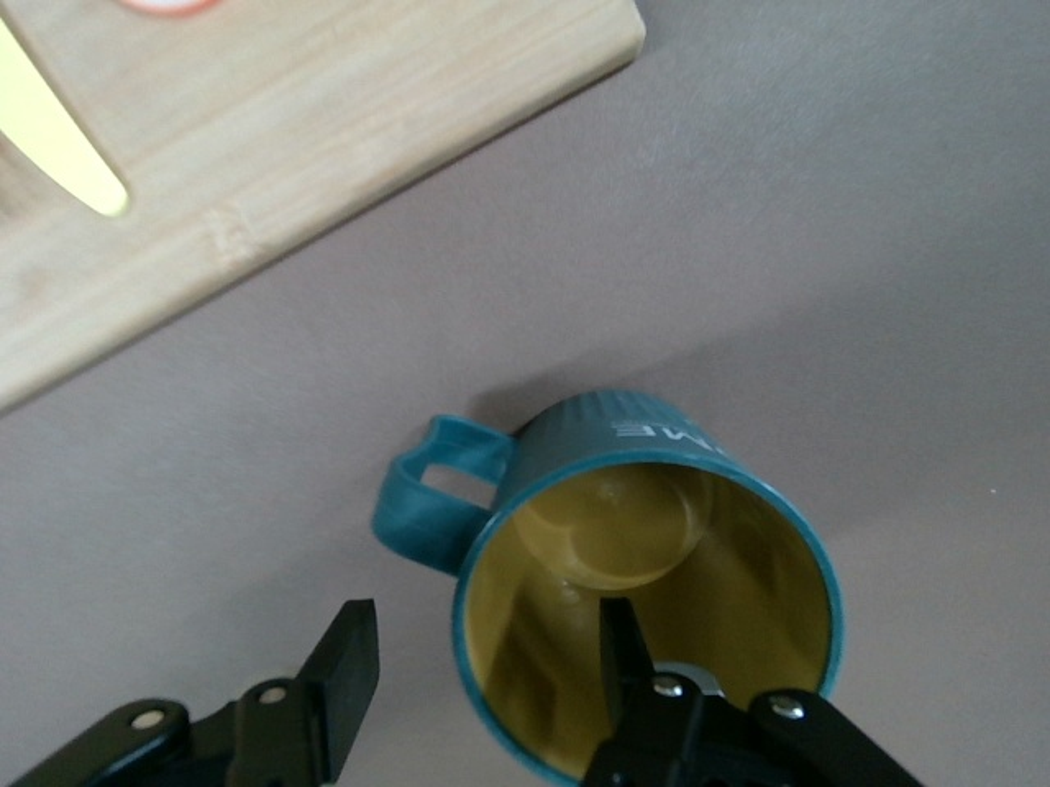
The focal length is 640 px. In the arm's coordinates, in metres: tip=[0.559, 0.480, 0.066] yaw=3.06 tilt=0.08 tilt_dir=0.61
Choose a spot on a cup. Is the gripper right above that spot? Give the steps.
Cup: at (648, 576)
Spot straight below the gripper: (487, 627)
Gap right in the picture ≈ 0.049 m
Gap up in the picture ≈ -0.012 m, ignoring height (the point only appears above the landing spot because of the viewpoint)
Picture right, in the arm's axes = (cos(yaw), sin(yaw)) = (cos(3.06), sin(3.06)) = (-0.997, 0.082)
Picture up, in the arm's axes = (-sin(yaw), cos(yaw)) = (-0.082, -0.997)
Move = gap right × picture right + gap up × picture up = 0.049 × (-0.997, 0.082) + (-0.012) × (-0.082, -0.997) = (-0.048, 0.016) m
New position = tip + move = (0.559, 0.480) + (-0.048, 0.016) = (0.511, 0.496) m
Distance to move = √((-0.048)² + 0.016²) = 0.051 m
Lined up (within 0.02 m)? 0.051 ≥ 0.02, so no
